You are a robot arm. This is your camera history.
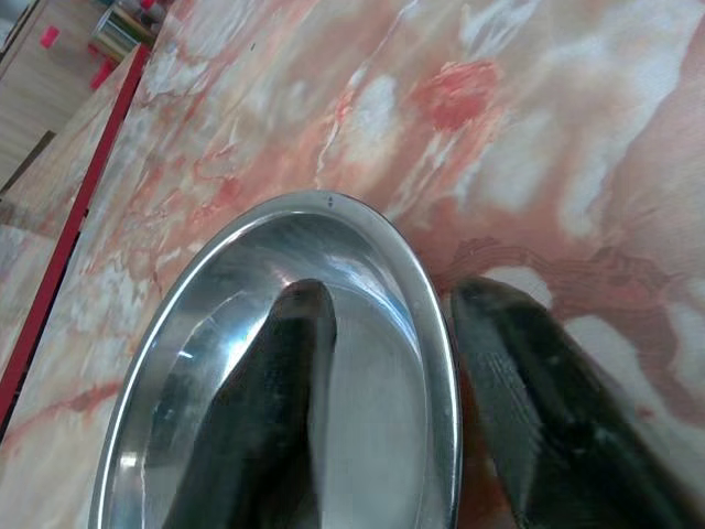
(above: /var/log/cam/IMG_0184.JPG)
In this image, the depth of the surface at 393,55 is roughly 25 cm.
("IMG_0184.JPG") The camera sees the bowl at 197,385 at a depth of 20 cm.
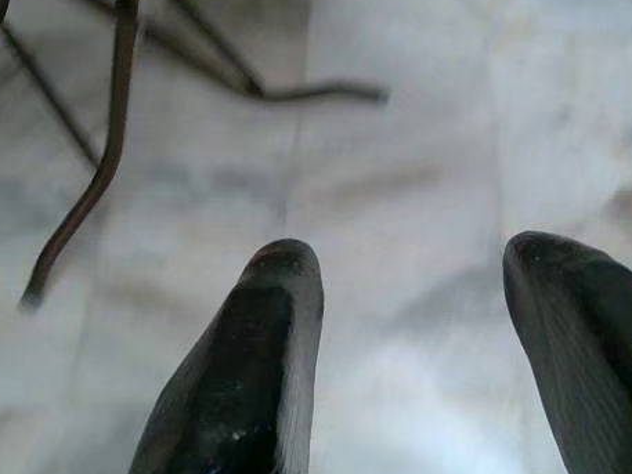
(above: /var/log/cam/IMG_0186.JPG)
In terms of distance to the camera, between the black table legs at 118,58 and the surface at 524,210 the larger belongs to the surface at 524,210.
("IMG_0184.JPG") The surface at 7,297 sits 75 cm from the camera.
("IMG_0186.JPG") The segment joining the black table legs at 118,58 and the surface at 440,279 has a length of 52 cm.
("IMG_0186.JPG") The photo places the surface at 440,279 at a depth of 81 cm.
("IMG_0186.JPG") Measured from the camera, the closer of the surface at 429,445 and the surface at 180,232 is the surface at 429,445.
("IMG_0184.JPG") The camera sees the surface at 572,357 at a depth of 7 cm.
